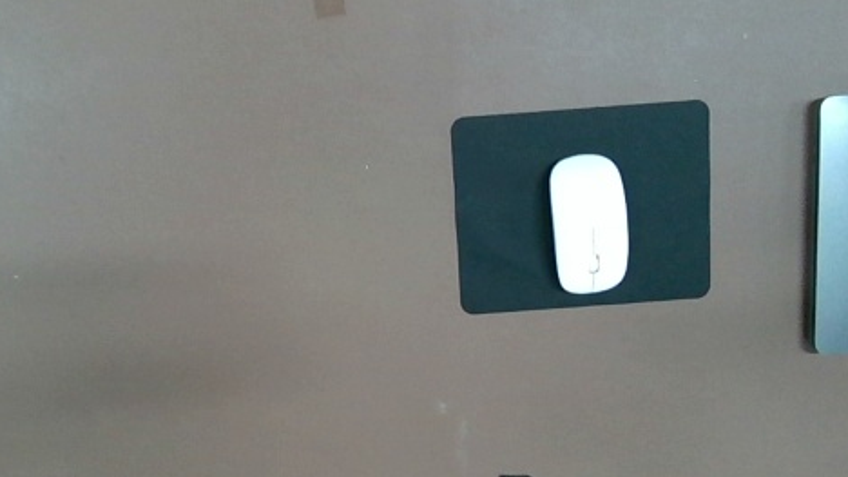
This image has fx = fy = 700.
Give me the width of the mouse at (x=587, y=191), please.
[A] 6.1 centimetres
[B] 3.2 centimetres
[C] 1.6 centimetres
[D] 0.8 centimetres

A

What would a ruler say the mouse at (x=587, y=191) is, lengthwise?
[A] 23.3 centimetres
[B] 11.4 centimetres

B

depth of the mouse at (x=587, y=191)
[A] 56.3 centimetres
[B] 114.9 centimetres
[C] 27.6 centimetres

A

